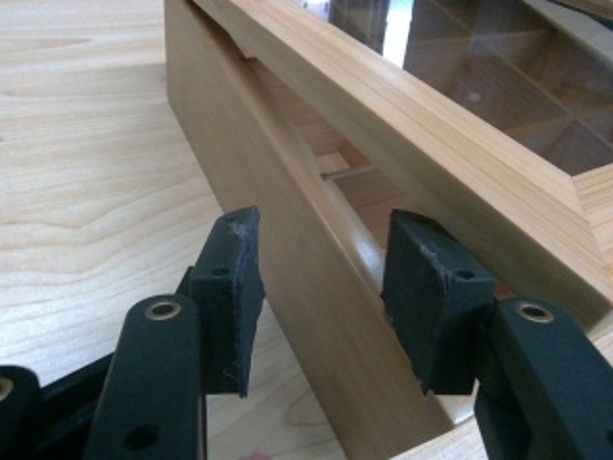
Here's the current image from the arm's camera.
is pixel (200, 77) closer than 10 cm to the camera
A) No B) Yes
A
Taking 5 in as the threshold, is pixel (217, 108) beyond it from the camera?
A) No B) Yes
B
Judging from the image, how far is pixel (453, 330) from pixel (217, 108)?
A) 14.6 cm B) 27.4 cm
A
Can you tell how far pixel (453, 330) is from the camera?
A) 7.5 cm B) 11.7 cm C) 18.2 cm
A
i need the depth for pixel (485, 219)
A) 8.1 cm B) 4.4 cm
A
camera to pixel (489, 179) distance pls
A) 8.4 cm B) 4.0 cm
A
